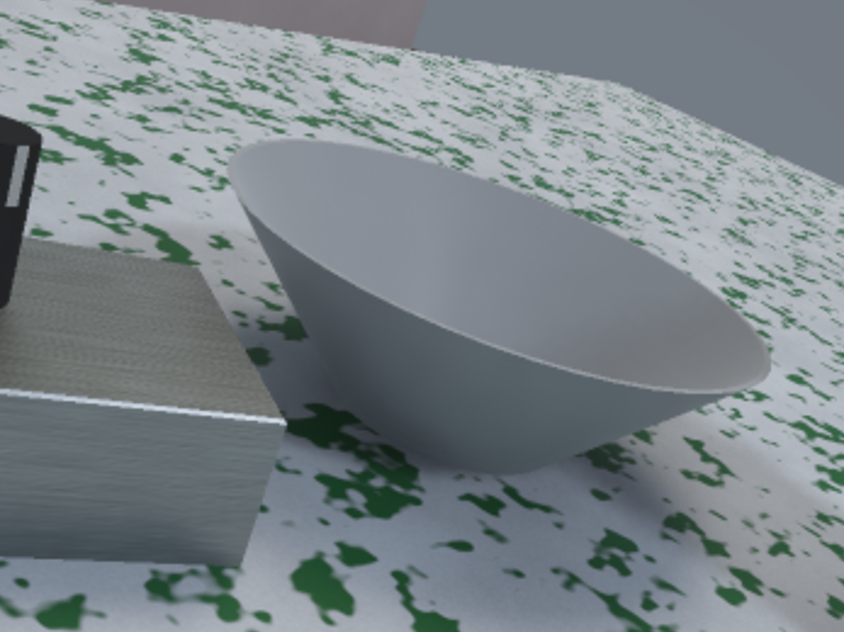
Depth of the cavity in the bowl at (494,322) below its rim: 4 cm
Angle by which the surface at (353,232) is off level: 49 degrees
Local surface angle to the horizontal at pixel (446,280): 49 degrees
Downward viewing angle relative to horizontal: 19 degrees
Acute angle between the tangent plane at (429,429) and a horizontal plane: 49 degrees
